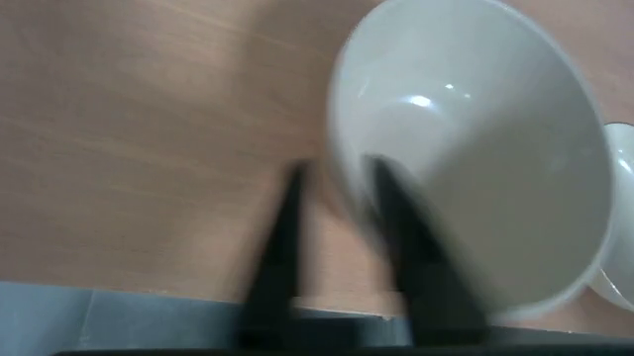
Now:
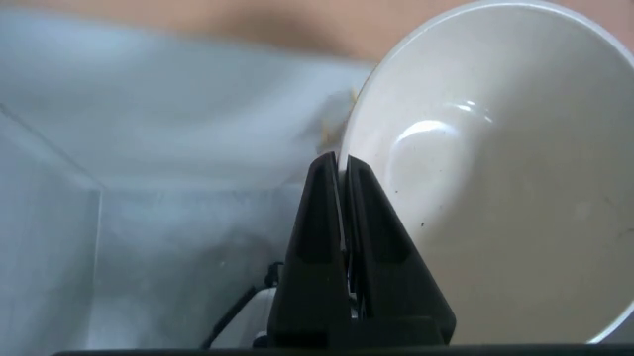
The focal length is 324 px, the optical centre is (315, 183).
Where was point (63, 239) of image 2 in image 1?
[46, 310]
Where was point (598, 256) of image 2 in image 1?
out of view
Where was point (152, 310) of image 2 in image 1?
out of view
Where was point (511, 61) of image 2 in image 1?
out of view
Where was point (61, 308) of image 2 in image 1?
out of view
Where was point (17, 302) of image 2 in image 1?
out of view
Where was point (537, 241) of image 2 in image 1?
out of view
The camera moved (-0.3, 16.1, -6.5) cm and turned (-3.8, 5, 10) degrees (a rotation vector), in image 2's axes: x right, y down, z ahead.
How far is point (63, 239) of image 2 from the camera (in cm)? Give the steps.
Same point in image 1: (46, 310)
Lens distortion: small
Corrected for the turn = (46, 310) rotated by (3.8, -5, -10) degrees = (30, 343)
Parallax in y = 343 − 239 = 104 px
Pixels from centre = 343 − 183 = 160 px
Depth = (focal length × move down − pixels from centre × move ahead) ÷ parallax = (324 × 16.1 − 160 × (-6.5)) ÷ 104 = (5216.4 − (-1040)) ÷ 104 = 6256.4 ÷ 104 = 60.2 cm
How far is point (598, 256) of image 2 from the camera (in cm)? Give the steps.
Same point in image 1: out of view, so can't triangulate
Estimated depth ≈ 12.8 cm
